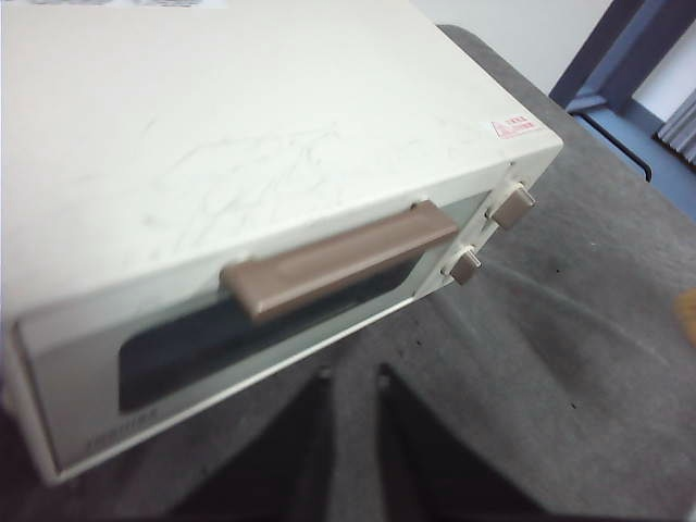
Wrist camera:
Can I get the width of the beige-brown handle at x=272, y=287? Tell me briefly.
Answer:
Somewhere near 25 mm.
